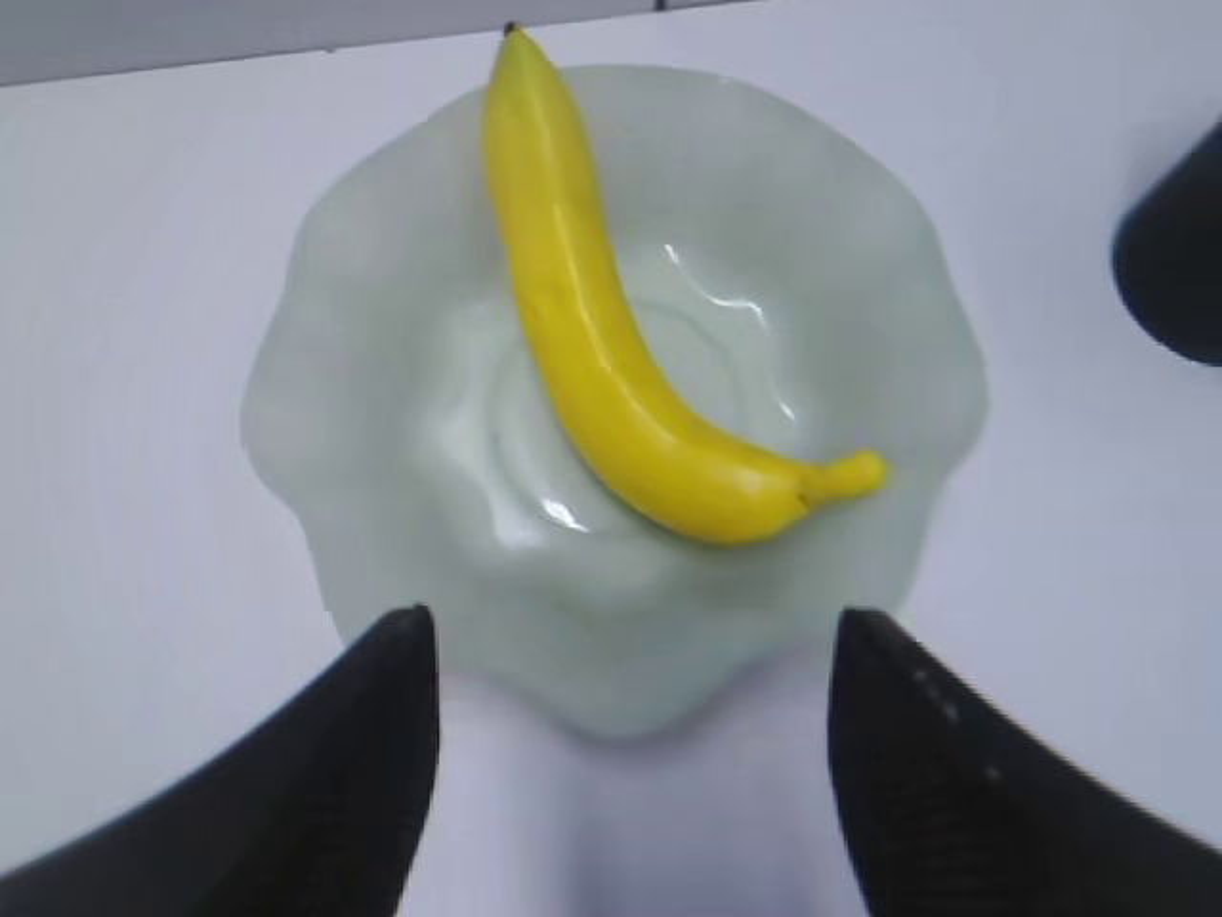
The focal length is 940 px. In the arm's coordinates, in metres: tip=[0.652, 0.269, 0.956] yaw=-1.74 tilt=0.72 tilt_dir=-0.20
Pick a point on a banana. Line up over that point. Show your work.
Banana: pixel (701, 482)
Going straight down, the gripper lands at: (605, 720)
Offset right in the picture ≈ 0.028 m
Offset up in the picture ≈ 0.069 m
Picture right, in the arm's axes = (cos(yaw), sin(yaw)) = (cos(-1.74), sin(-1.74)) = (-0.168, -0.986)
Picture up, in the arm's axes = (-sin(yaw), cos(yaw)) = (0.986, -0.168)
Move = offset right · picture right + offset up · picture up = 0.028 · (-0.168, -0.986) + 0.069 · (0.986, -0.168) = (0.063, -0.039) m
Target = tip + move = (0.652, 0.269) + (0.063, -0.039) = (0.715, 0.230) m
Distance to move = √(0.063² + (-0.039)²) = 0.074 m
Lined up before the move (within 0.02 m)? 0.074 ≥ 0.02, so no
